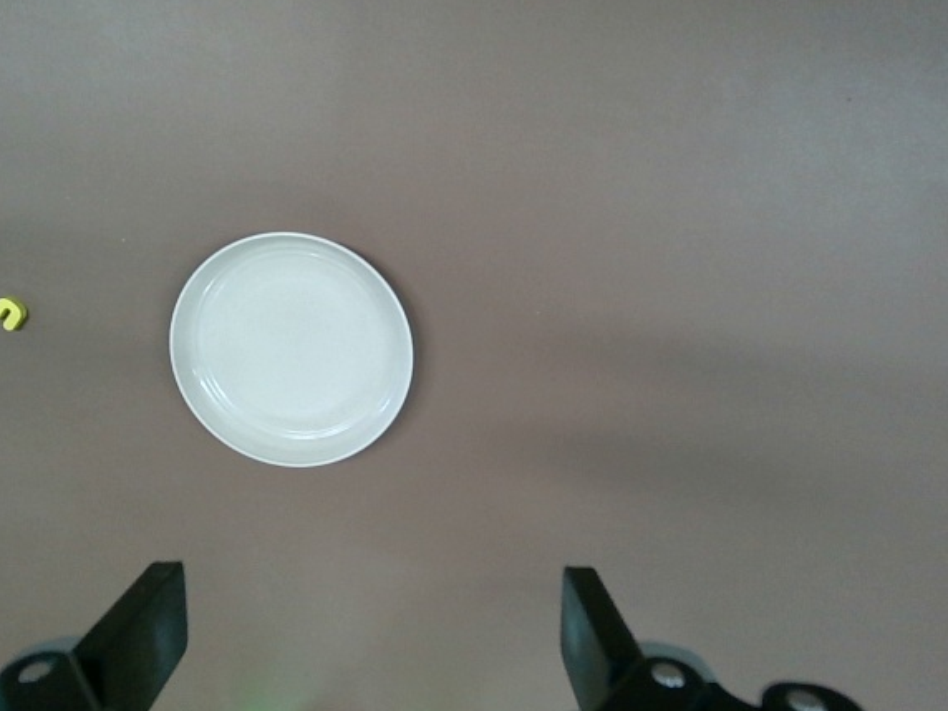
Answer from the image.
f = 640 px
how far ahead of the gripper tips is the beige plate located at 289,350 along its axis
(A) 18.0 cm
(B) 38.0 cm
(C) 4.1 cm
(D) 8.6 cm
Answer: B
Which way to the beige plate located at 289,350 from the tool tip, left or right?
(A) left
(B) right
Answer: A
